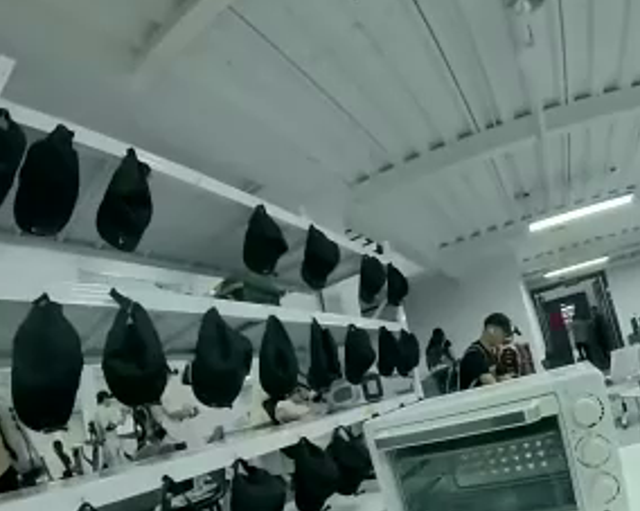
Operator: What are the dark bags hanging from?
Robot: The white shelves
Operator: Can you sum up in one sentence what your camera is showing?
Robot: A tilted view of a white-ceilinged room shows shelves hung with rows of dark bags, a light-coloured countertop oven at the lower right, and people in the background.
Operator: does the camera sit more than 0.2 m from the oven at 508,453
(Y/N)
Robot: Y
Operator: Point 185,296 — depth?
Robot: 1.00 m
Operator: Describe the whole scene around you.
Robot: You are in an indoor space with a ridged white ceiling and long tube lights, seen at a tilt and with a greenish tint. White shelves on the left have rows of black bag-like objects hanging from their edges, with assorted items behind them. On the right there is a toaster-style oven with round knobs, and beyond it a dark-haired person looking down and an open doorway.
